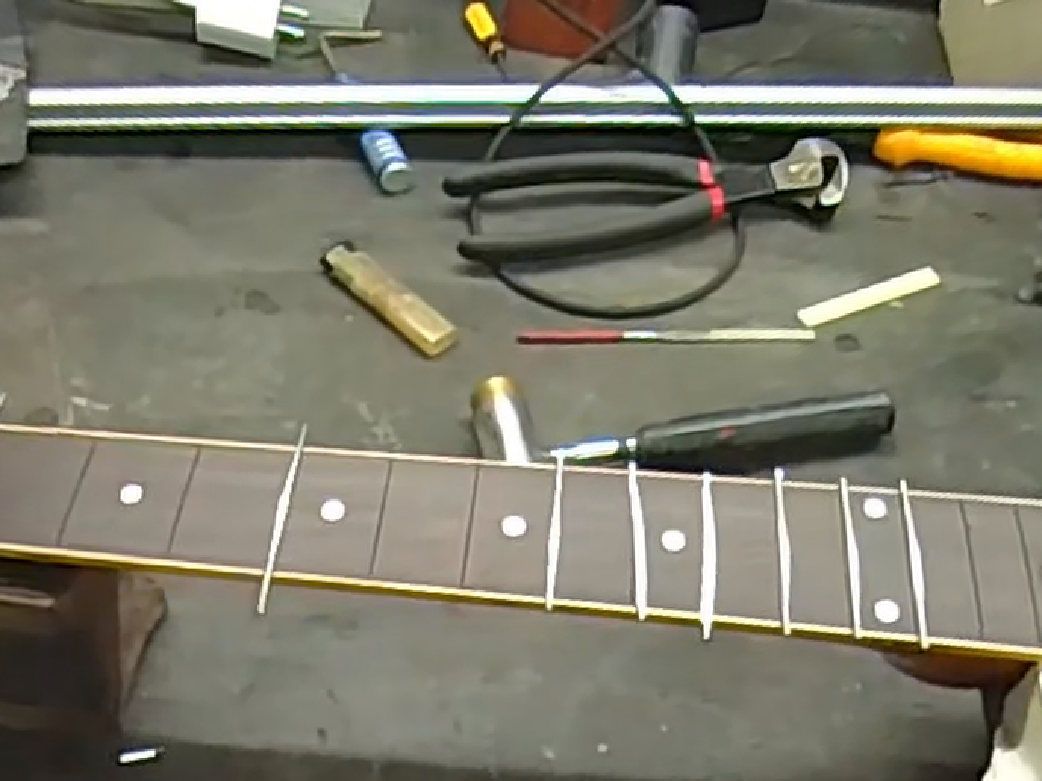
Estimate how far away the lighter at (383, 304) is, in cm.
54.9
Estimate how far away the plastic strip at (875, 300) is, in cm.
57.4
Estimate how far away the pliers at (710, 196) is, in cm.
59.3
